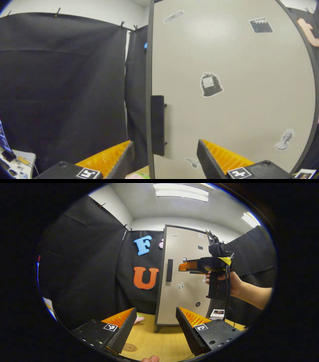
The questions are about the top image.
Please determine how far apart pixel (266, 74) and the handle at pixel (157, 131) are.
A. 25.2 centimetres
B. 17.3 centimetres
A
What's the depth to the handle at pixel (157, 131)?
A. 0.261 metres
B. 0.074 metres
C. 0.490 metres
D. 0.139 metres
A
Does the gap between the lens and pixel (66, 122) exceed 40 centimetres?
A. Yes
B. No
A
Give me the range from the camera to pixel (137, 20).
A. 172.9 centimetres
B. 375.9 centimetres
A
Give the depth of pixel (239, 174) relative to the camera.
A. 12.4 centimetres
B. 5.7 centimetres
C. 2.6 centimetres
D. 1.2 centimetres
B
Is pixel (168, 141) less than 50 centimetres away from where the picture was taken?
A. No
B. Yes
B
